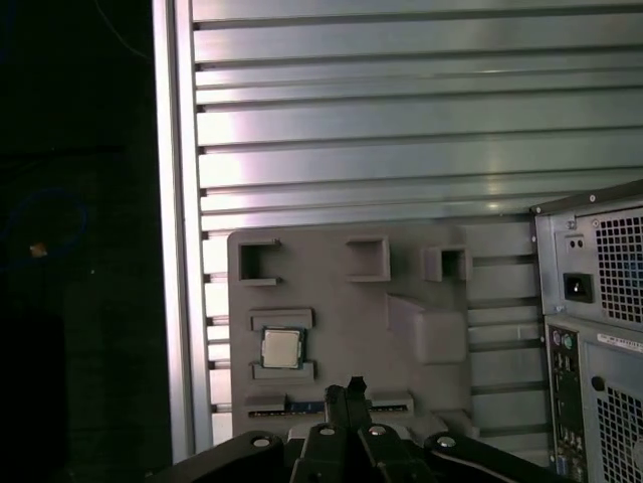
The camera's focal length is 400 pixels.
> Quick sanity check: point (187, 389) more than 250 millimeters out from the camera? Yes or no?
Yes
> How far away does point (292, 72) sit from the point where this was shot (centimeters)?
About 37.8 centimeters
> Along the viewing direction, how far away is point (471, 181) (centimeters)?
About 37.8 centimeters
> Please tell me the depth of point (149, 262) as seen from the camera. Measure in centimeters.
About 121.5 centimeters
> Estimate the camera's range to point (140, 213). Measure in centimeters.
About 121.9 centimeters
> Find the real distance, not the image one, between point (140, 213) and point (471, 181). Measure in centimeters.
About 109.3 centimeters
